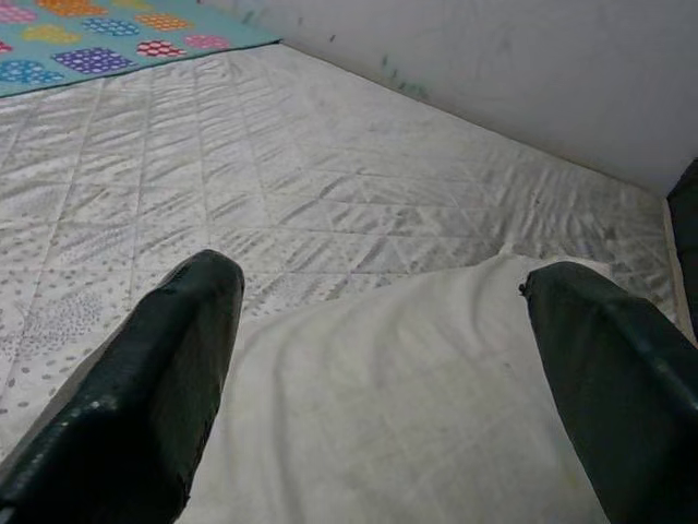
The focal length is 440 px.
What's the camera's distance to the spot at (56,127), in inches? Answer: It's 30.8 inches away.
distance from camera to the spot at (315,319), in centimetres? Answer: Approximately 38.3 centimetres.
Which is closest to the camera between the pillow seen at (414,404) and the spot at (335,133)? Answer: The pillow seen at (414,404), I think.
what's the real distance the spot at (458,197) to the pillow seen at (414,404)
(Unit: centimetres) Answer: Roughly 64.9 centimetres.
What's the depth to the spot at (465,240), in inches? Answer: I'd say 30.9 inches.
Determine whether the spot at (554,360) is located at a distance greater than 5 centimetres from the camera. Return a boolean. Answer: True
